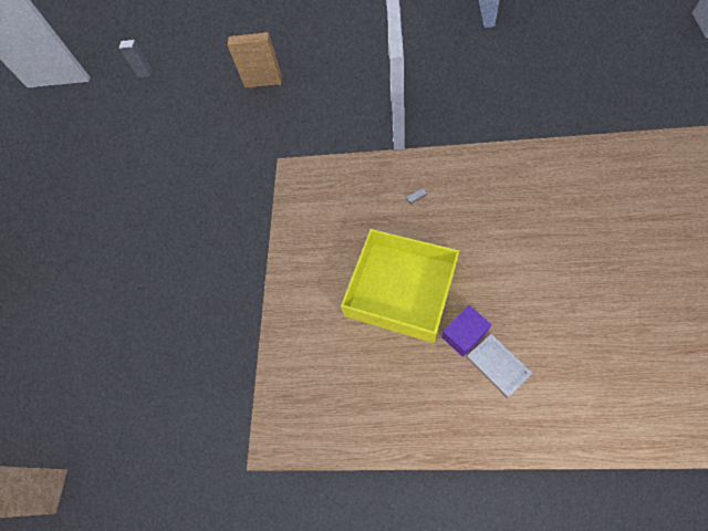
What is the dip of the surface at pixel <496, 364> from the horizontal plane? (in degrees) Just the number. 0
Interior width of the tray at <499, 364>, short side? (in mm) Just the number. 68
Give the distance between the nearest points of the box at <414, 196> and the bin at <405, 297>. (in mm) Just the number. 157
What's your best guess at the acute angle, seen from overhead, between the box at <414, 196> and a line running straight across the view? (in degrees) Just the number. 29
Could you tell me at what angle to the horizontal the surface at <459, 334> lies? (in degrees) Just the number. 1
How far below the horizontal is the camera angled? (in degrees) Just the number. 63
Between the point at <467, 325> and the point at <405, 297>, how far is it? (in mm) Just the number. 190
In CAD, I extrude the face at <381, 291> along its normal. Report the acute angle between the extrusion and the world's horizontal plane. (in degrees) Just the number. 90
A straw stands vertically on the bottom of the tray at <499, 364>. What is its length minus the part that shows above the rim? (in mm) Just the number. 10
